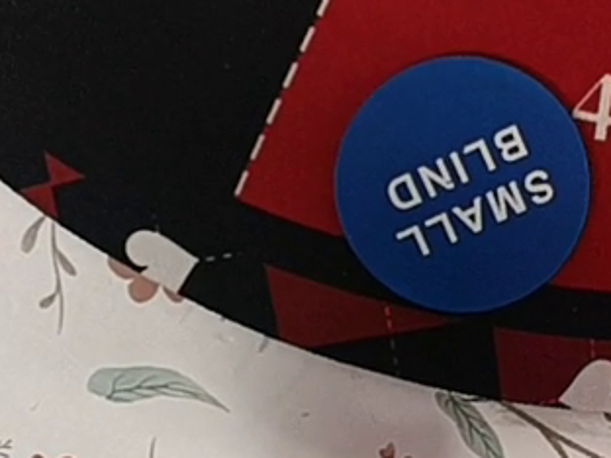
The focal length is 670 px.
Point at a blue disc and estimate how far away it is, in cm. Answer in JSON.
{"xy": [461, 184], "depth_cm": 12.1}
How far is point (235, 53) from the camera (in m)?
0.122
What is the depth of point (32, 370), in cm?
14.5
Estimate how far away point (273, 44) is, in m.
0.121
